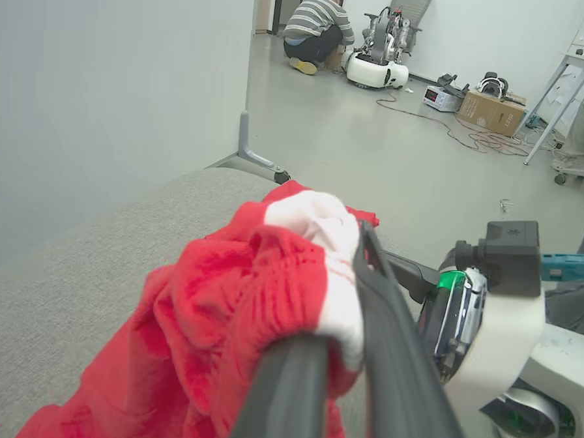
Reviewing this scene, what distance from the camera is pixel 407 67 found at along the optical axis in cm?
298.9

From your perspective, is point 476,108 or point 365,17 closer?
point 476,108

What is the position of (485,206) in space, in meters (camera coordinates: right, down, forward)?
(0.985, -0.063, 1.509)

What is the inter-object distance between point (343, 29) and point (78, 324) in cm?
292.4

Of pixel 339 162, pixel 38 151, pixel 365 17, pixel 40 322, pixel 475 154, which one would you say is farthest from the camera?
pixel 365 17

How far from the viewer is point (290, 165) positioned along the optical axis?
1.517 m

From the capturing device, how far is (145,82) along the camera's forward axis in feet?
2.482

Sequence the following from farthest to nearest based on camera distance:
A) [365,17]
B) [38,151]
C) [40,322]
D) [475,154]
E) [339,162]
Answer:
[365,17]
[475,154]
[339,162]
[38,151]
[40,322]

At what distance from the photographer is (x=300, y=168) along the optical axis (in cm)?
151.9

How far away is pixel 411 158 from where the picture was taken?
1810mm

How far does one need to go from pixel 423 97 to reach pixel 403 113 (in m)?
0.618

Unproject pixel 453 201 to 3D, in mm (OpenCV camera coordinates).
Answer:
(798, -84, 1493)

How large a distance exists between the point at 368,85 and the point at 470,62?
101.3 cm

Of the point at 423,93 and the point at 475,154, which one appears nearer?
the point at 475,154

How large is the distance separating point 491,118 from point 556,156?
1.883 ft

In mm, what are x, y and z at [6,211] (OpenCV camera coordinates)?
(-513, -14, 626)

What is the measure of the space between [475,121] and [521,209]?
1.279 meters

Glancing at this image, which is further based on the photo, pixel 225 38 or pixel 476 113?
pixel 476 113

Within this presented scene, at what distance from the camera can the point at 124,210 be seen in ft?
1.551

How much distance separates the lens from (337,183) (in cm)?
147.0

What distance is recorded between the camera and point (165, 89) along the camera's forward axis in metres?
0.816

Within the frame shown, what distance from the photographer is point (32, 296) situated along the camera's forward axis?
32.7 centimetres

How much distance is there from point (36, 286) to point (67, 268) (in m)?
0.034
